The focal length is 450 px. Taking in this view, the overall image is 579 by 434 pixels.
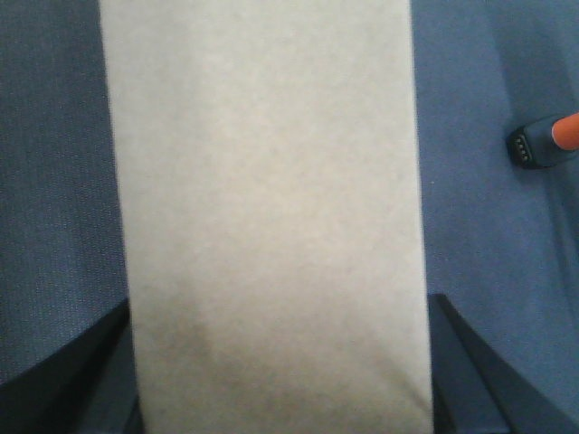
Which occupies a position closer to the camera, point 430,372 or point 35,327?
point 430,372

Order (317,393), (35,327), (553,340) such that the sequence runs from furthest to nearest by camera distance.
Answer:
(553,340) → (35,327) → (317,393)

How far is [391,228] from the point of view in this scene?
0.075 meters

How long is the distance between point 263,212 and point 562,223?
1.592ft

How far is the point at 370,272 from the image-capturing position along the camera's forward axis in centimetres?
7.4

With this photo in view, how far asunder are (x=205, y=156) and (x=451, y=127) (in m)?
0.391

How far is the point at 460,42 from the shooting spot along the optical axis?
17.32 inches

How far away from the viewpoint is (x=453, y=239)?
1.327 feet

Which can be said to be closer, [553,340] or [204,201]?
[204,201]

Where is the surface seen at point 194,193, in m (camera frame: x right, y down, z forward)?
(-0.014, -0.001, 0.075)

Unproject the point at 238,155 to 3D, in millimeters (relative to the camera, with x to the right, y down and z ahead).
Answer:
(-7, -7, 74)

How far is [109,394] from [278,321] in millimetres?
32

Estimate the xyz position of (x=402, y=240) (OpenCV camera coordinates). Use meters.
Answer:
(0.020, 0.007, 0.076)

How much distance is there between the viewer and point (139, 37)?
75 mm

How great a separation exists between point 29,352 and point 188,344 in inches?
9.77

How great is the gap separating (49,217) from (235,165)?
0.250 m

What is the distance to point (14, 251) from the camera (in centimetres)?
27.4

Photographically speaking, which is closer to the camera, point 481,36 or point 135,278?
point 135,278

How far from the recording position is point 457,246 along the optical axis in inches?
15.96

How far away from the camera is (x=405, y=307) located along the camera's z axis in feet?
0.244

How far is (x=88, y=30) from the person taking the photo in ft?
1.001

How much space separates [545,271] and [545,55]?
0.761ft

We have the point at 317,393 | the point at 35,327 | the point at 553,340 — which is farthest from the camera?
the point at 553,340
